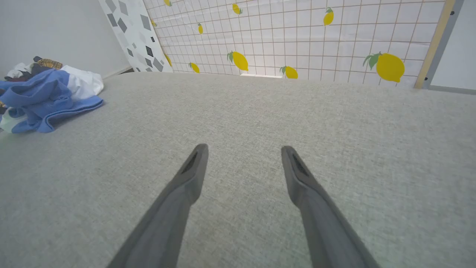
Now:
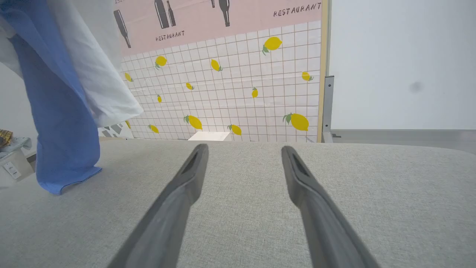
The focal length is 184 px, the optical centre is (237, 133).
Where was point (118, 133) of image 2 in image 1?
[160, 71]
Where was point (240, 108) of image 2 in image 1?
[301, 42]
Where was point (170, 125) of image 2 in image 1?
[212, 64]
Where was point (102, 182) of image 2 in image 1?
[100, 120]
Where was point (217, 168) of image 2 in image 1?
[269, 119]
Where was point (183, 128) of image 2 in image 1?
[226, 68]
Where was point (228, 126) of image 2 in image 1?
[281, 68]
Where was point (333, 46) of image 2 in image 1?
out of view
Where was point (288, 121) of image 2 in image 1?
[372, 65]
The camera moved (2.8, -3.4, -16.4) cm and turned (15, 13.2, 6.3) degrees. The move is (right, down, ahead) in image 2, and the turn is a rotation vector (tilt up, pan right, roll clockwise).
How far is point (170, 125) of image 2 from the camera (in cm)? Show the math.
In image 1: (212, 64)
Lens distortion: small
With the camera's turn undone = (212, 64) rotated by (-15, -13.2, -6.3) degrees = (164, 118)
Disparity in y = 118 - 125 = -7 px, too small to triangulate
Depth ≈ 115.5 cm
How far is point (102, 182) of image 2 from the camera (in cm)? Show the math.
In image 1: (100, 120)
Lens distortion: small
With the camera's turn undone = (100, 120) rotated by (-15, -13.2, -6.3) degrees = (15, 194)
Disparity in x = 15 - 102 = -87 px
Pixels from centre = 15 - 237 = -222 px
Depth = (focal length · move right - pixels from centre · move ahead) / disparity = (184 · 2.8 - (-222) · (-16.4)) / (-87) = (515.2 - 3640.8) / (-87) = -3125.6 / (-87) = 35.9 cm
